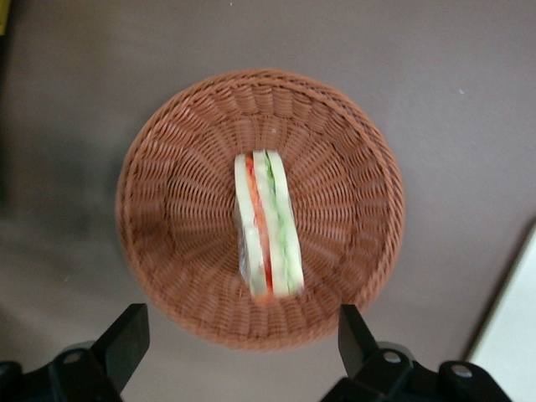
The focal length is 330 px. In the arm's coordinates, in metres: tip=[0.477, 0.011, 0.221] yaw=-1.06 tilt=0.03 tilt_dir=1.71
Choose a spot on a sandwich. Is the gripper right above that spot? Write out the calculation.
Sandwich: pixel (265, 224)
Where the gripper would land: (259, 244)
Gap right in the image ≈ 0.005 m
Gap up in the image ≈ 0.015 m
Image right, in the arm's axes = (cos(yaw), sin(yaw)) = (cos(-1.06), sin(-1.06)) = (0.489, -0.872)
Image up, in the arm's axes = (-sin(yaw), cos(yaw)) = (0.872, 0.489)
Move = gap right × image right + gap up × image up = 0.005 × (0.489, -0.872) + 0.015 × (0.872, 0.489) = (0.016, 0.003) m
New position = tip + move = (0.477, 0.011) + (0.016, 0.003) = (0.493, 0.014) m
Distance to move = √(0.016² + 0.003²) = 0.016 m
Lined up (within 0.02 m)? 0.016 < 0.02, so yes
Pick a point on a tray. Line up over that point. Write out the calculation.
Tray: pixel (512, 335)
Where the gripper would land: (259, 244)
Gap right in the image ≈ 0.305 m
Gap up in the image ≈ -0.148 m
Image right, in the arm's axes = (cos(yaw), sin(yaw)) = (cos(-1.06), sin(-1.06)) = (0.489, -0.872)
Image up, in the arm's axes = (-sin(yaw), cos(yaw)) = (0.872, 0.489)
Move = gap right × image right + gap up × image up = 0.305 × (0.489, -0.872) + (-0.148) × (0.872, 0.489) = (0.020, -0.338) m
New position = tip + move = (0.477, 0.011) + (0.020, -0.338) = (0.497, -0.327) m
Distance to move = √(0.020² + (-0.338)²) = 0.339 m
Lined up before the move (within 0.02 m)? 0.339 ≥ 0.02, so no
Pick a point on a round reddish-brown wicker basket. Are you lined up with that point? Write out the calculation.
Round reddish-brown wicker basket: pixel (175, 218)
Where the gripper would land: (259, 244)
Gap right in the image ≈ -0.103 m
Gap up in the image ≈ 0.006 m
Image right, in the arm's axes = (cos(yaw), sin(yaw)) = (cos(-1.06), sin(-1.06)) = (0.489, -0.872)
Image up, in the arm's axes = (-sin(yaw), cos(yaw)) = (0.872, 0.489)
Move = gap right × image right + gap up × image up = -0.103 × (0.489, -0.872) + 0.006 × (0.872, 0.489) = (-0.045, 0.093) m
New position = tip + move = (0.477, 0.011) + (-0.045, 0.093) = (0.432, 0.104) m
Distance to move = √((-0.045)² + 0.093²) = 0.103 m
Lined up (within 0.02 m)? 0.103 ≥ 0.02, so no
